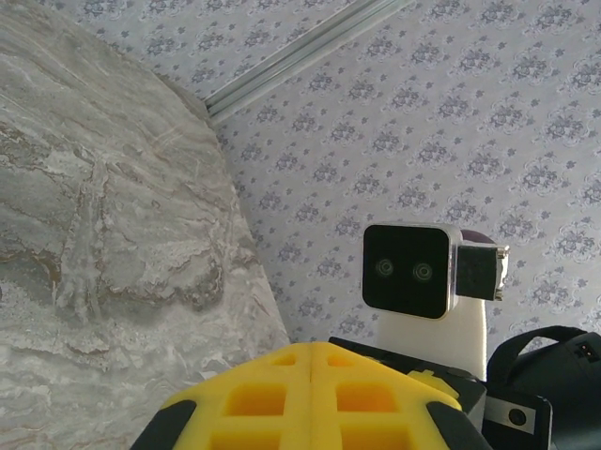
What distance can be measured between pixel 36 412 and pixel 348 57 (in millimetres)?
714

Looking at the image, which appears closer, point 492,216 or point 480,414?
point 480,414

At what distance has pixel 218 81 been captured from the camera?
760 millimetres

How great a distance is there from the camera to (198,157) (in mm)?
643

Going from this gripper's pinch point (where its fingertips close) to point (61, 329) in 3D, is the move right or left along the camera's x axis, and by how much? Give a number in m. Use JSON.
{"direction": "left", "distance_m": 0.209}

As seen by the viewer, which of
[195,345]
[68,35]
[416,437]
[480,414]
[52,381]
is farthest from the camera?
[68,35]

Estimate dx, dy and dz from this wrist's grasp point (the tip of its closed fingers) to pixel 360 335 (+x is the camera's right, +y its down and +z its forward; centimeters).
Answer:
(10.1, 16.8, 59.0)

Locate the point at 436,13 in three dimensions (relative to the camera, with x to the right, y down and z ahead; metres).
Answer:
(0.240, -0.389, 0.669)

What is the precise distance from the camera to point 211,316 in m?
0.495

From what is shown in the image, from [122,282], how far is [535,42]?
721mm

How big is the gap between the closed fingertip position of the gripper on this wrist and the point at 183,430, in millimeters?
43

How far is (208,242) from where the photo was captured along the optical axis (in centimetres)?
55.9

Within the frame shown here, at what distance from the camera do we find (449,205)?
2.109 ft

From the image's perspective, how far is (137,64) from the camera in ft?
1.946

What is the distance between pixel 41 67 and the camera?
413 mm

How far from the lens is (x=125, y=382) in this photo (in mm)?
343

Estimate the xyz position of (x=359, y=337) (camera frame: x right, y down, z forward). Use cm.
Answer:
(10.0, 20.9, 68.3)

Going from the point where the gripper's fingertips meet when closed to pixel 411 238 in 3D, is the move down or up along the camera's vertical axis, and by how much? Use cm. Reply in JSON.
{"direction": "up", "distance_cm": 2.9}

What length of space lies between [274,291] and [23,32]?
1.807 ft

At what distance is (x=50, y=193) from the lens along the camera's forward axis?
1.167 ft

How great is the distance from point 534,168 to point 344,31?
0.430 m

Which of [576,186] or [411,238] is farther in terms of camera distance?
[576,186]

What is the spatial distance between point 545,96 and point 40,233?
28.49 inches

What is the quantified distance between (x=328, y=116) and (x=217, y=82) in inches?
9.56

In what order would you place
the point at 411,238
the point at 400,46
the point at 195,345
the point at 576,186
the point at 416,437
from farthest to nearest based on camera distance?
the point at 400,46, the point at 576,186, the point at 195,345, the point at 411,238, the point at 416,437

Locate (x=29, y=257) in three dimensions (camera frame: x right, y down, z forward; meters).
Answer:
(-0.236, 0.027, 0.312)

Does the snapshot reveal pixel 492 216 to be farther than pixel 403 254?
Yes
